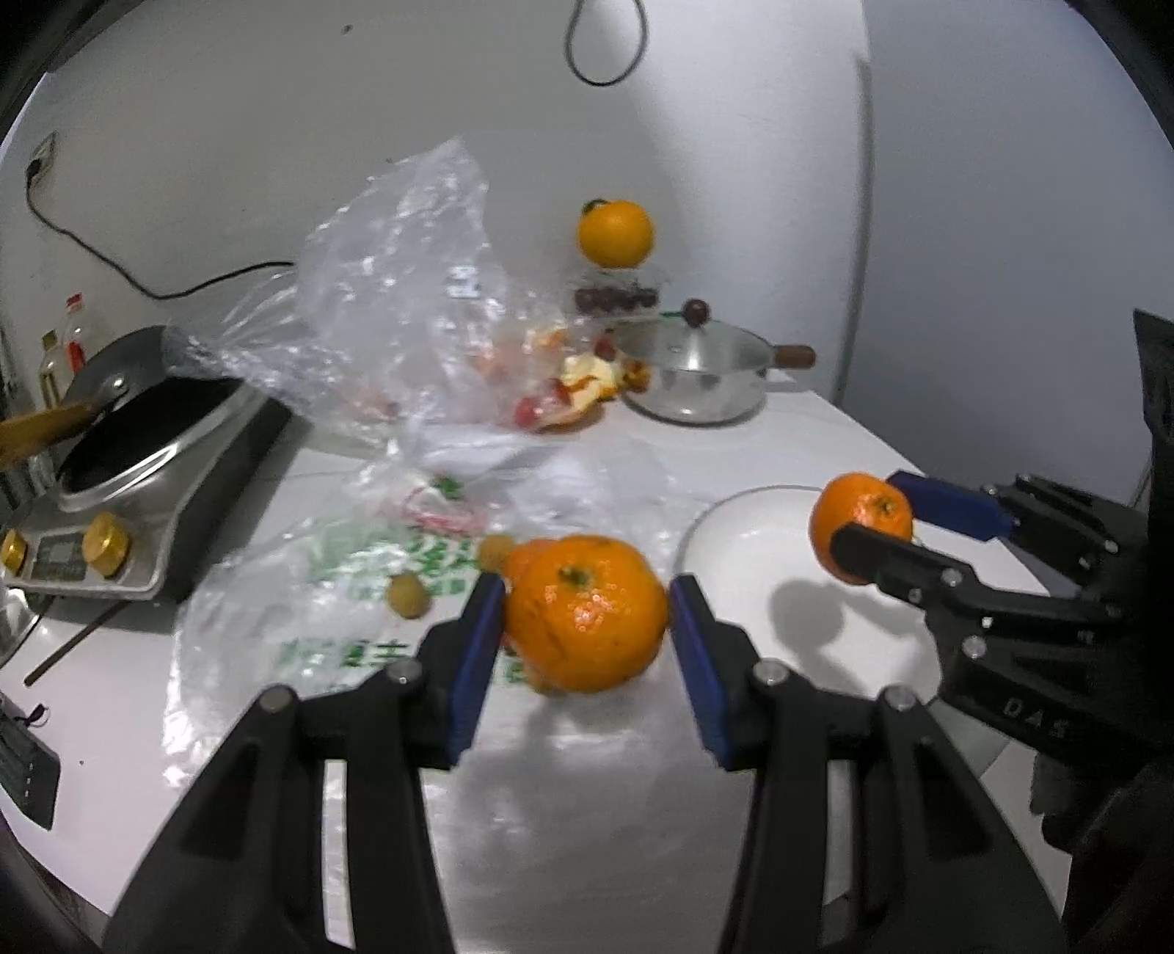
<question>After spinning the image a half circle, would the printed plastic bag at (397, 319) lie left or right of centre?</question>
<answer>Right</answer>
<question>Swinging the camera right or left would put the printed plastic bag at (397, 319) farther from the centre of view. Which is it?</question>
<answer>Right</answer>
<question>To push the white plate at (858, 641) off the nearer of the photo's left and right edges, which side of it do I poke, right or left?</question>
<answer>Left</answer>
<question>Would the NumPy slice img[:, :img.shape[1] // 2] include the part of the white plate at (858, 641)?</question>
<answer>No</answer>
